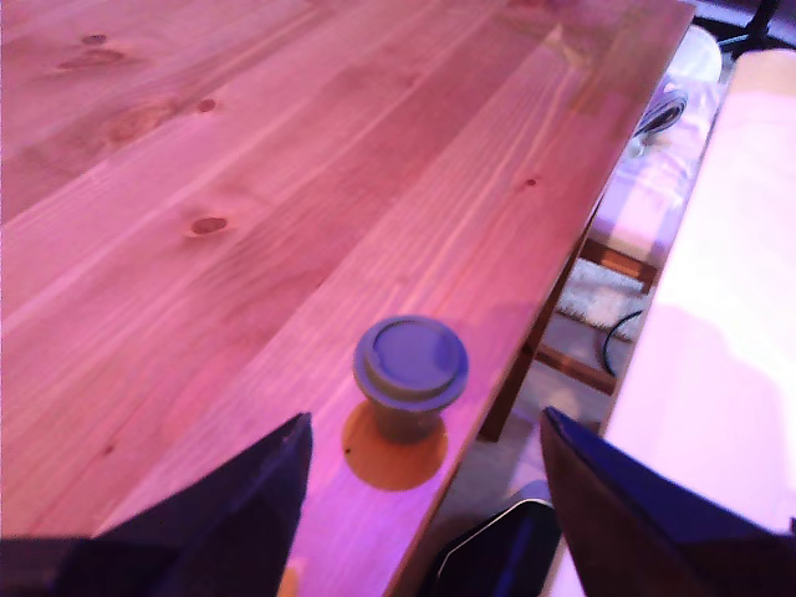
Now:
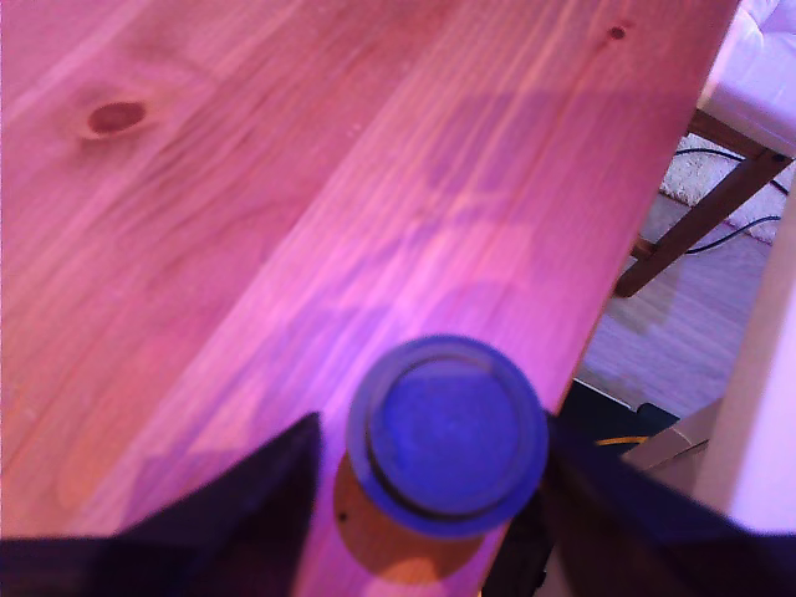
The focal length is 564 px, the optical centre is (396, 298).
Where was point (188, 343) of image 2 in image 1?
[249, 350]
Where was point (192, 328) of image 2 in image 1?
[252, 342]
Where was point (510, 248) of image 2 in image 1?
[461, 300]
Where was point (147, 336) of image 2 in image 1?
[223, 345]
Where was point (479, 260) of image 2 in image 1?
[440, 307]
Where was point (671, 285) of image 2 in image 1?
hidden
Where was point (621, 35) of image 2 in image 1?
[533, 183]
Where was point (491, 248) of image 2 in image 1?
[448, 300]
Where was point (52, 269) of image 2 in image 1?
[165, 307]
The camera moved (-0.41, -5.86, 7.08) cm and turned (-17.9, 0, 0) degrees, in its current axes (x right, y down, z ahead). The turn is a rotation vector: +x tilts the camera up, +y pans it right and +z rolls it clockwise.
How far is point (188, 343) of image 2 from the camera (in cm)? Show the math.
In image 1: (249, 350)
Lens distortion: small
Corrected for the turn = (249, 350) rotated by (17.9, 0, 0) degrees = (246, 172)
Shift in y = 172 - 343 = -171 px
Pixels from centre = 172 - 298 = -126 px
Depth = (focal length * move down - pixels from centre * move ahead) / shift = (564 * (-5.86) - (-126) * 7.08) / (-171) = (-3305.04 - (-892.08)) / (-171) = -2412.96 / (-171) = 14.1 cm
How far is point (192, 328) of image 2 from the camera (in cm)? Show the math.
In image 1: (252, 342)
Lens distortion: small
Corrected for the turn = (252, 342) rotated by (17.9, 0, 0) degrees = (248, 163)
Shift in y = 163 - 328 = -165 px
Pixels from centre = 163 - 298 = -135 px
Depth = (focal length * move down - pixels from centre * move ahead) / shift = (564 * (-5.86) - (-135) * 7.08) / (-165) = (-3305.04 - (-955.8)) / (-165) = -2349.24 / (-165) = 14.2 cm
